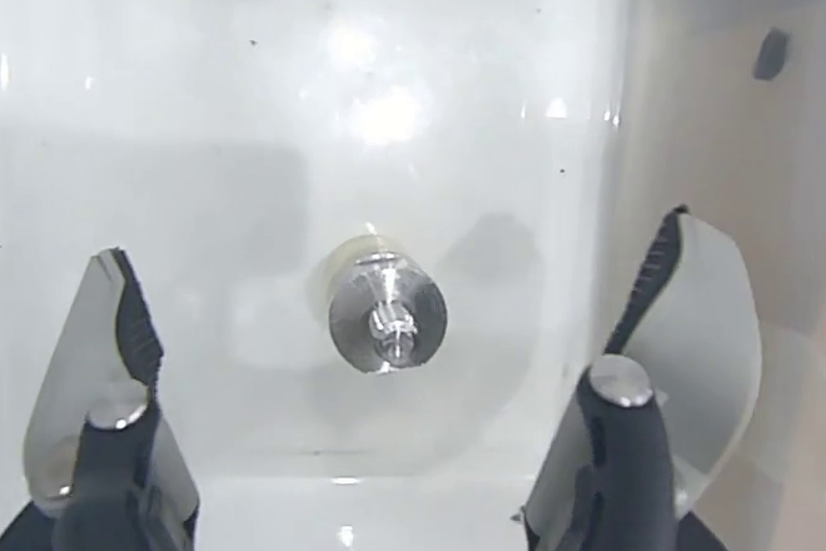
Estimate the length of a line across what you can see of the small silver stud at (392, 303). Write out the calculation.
Actual span ≈ 2.5 cm
Opposite edges: (328, 306), (445, 302)
Span in the image = sqrt((445 - 328)^2 + (306 - 302)^2) = 117 px
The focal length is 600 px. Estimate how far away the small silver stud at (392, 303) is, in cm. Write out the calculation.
Distance from the camera = focal length * actual span / span in the image = 600 * 2.5 / 117 = 12.8 cm
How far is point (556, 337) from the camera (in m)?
0.18
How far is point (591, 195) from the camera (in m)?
0.17
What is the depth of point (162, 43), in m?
0.16
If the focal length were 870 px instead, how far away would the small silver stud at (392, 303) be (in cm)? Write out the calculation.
Distance from the camera = focal length * actual span / span in the image = 870 * 2.5 / 117 = 18.6 cm
